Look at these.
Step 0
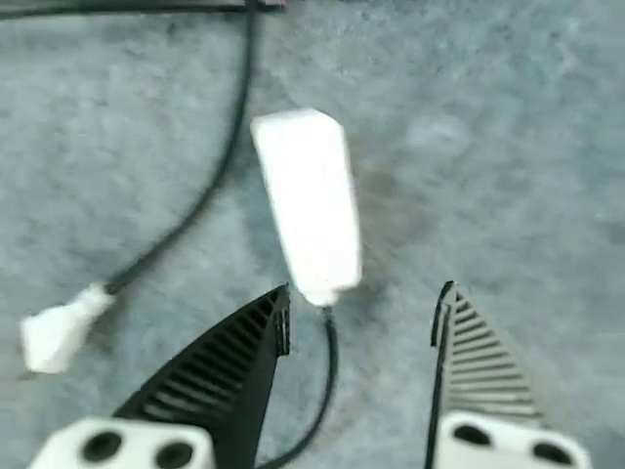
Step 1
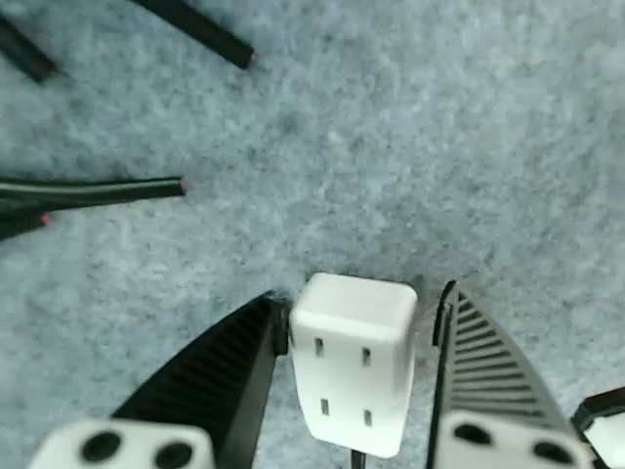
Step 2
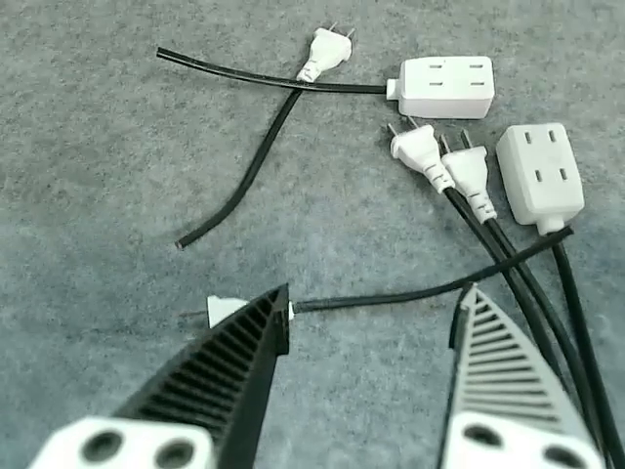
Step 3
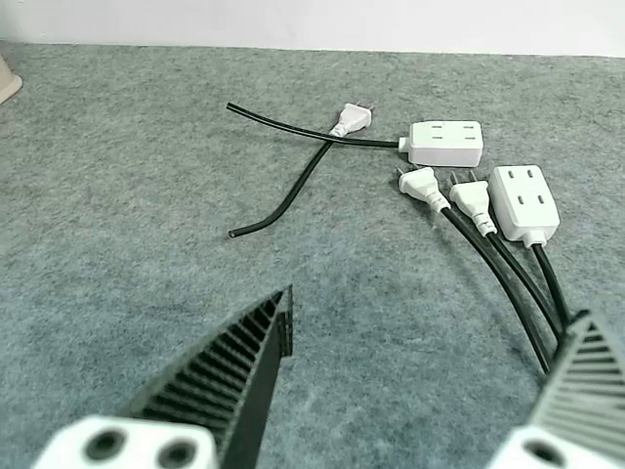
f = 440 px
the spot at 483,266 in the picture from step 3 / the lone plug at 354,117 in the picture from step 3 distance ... 14.8 centimeters
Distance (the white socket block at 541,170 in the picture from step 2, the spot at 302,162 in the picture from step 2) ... 12.2 centimeters
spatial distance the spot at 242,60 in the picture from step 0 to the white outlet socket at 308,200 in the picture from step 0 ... 4.8 centimeters
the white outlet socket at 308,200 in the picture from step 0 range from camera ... 13.0 centimeters
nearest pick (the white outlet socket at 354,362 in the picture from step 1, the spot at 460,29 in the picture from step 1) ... the spot at 460,29 in the picture from step 1
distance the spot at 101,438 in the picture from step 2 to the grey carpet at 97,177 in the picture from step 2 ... 19.6 centimeters
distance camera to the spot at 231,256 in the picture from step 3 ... 26.9 centimeters
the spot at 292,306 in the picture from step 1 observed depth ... 12.8 centimeters
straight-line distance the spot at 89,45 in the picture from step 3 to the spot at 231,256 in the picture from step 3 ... 30.1 centimeters
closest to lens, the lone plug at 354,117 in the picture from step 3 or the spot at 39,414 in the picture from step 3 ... the spot at 39,414 in the picture from step 3
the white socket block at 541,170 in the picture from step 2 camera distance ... 22.0 centimeters
